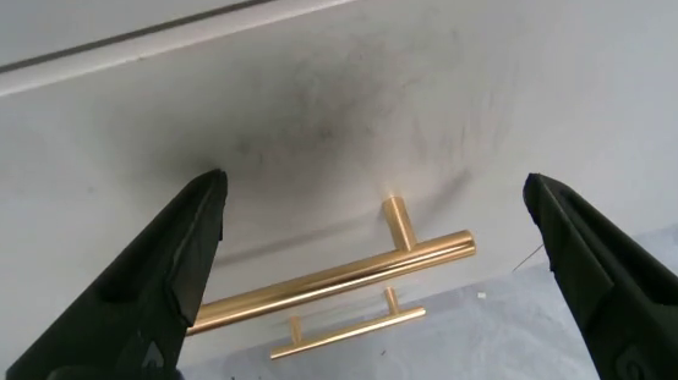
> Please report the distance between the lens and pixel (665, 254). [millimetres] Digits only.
543
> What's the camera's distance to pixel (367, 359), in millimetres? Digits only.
549
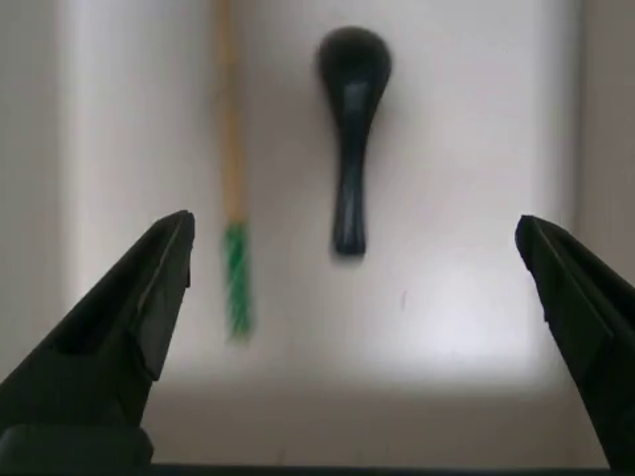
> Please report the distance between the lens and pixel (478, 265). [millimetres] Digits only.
259
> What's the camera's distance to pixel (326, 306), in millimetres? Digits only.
264
